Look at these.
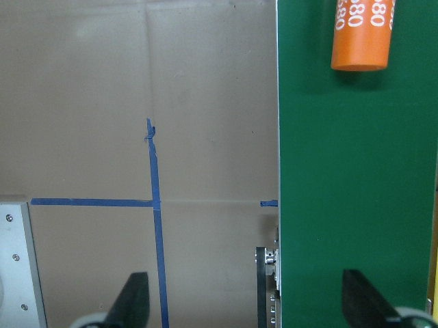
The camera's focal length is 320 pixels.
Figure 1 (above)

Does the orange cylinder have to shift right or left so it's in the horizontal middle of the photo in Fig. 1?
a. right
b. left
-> b.
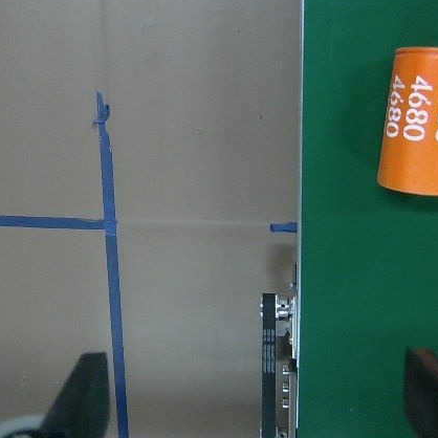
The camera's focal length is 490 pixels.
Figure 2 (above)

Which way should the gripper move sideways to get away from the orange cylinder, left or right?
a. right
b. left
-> b.
